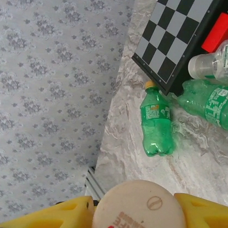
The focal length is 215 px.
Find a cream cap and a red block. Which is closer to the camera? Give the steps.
Cream cap: at (138, 220), depth ≈ 7.2 cm
Red block: at (220, 33), depth ≈ 33.8 cm
Compare the depths: 7.2 < 33.8
Answer: cream cap
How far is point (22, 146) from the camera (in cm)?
66.1
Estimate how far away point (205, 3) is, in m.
0.355
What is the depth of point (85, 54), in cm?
67.2
